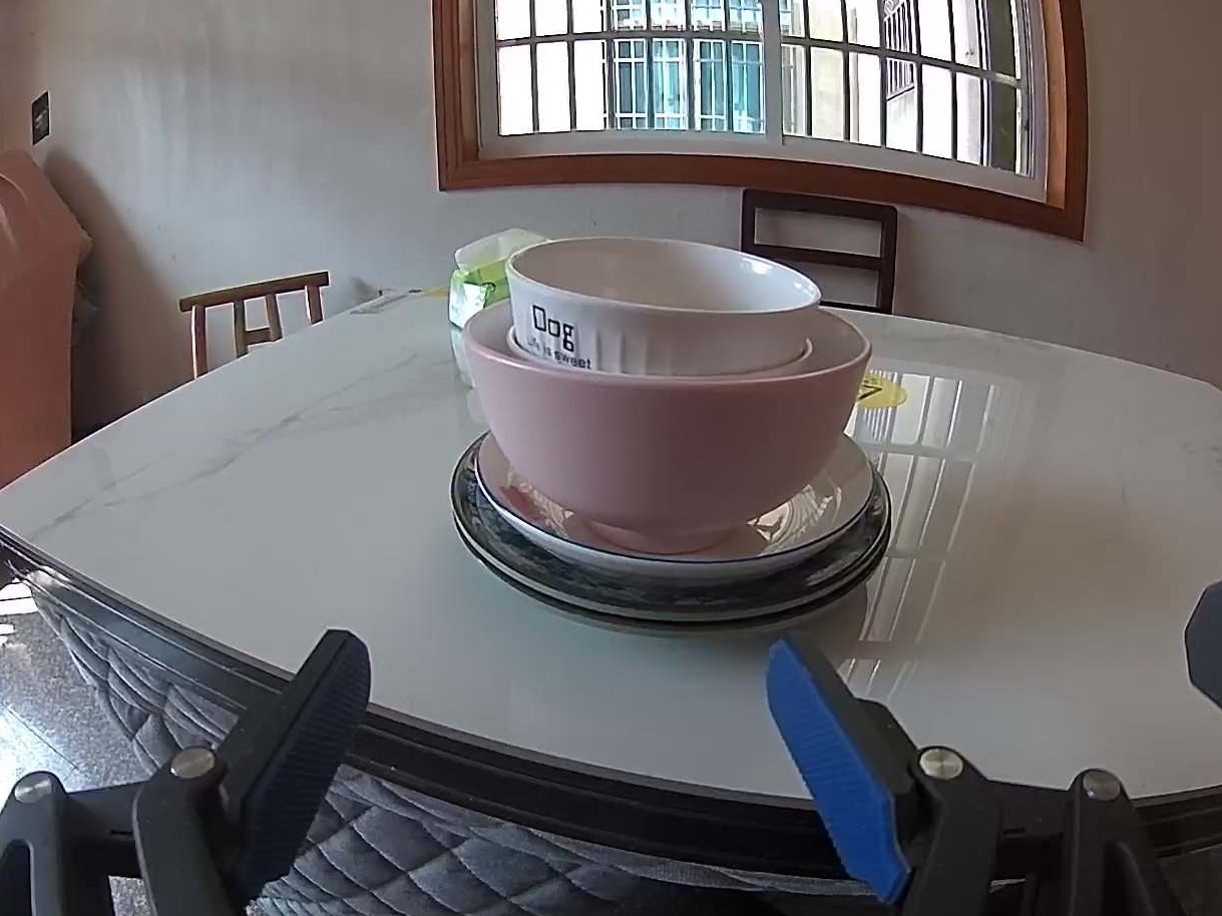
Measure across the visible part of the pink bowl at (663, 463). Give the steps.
Physical size ~ 11.7 cm
Edge pixels: (489, 426), (838, 433)
Size in the image = sqrt((838 - 489)**2 + (433 - 426)**2) = 349 px
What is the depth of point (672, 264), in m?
0.246
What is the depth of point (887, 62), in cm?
111.4
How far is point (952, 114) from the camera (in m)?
1.121
